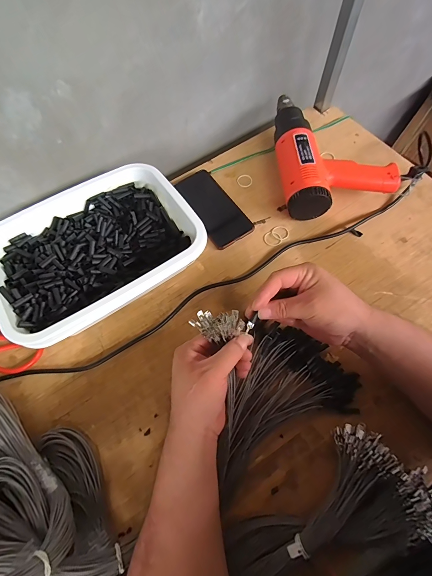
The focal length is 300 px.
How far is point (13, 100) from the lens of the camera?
399 mm

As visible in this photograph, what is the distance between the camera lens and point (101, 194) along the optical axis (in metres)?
0.489

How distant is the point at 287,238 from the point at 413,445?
0.338 metres

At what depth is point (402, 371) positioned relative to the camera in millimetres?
356

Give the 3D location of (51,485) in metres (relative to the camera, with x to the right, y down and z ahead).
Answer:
(-0.190, 0.228, 0.349)

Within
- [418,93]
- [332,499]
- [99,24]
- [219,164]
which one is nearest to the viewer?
[332,499]

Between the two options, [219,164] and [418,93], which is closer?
[219,164]

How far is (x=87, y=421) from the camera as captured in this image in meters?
0.407

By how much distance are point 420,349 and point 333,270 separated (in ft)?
0.599

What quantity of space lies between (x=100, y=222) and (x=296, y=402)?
39.5 cm

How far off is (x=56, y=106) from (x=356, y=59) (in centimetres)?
77.5

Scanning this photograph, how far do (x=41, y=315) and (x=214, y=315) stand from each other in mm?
236

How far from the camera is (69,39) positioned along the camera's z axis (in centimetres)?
38.3

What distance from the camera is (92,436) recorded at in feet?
1.308

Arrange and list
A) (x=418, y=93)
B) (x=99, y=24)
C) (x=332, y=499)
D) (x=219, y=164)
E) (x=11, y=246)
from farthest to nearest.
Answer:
(x=418, y=93) > (x=219, y=164) > (x=11, y=246) > (x=99, y=24) > (x=332, y=499)

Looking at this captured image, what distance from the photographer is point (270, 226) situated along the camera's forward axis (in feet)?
1.727

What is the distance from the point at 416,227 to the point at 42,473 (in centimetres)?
65.5

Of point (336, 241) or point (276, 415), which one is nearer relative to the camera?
point (276, 415)

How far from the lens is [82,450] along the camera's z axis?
1.274 feet

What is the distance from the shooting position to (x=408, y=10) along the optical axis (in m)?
0.771

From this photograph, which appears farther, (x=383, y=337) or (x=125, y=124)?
(x=125, y=124)

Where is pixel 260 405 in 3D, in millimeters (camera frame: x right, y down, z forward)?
(59, 157, 403)

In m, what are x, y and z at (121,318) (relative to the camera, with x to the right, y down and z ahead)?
(-0.146, 0.047, 0.466)
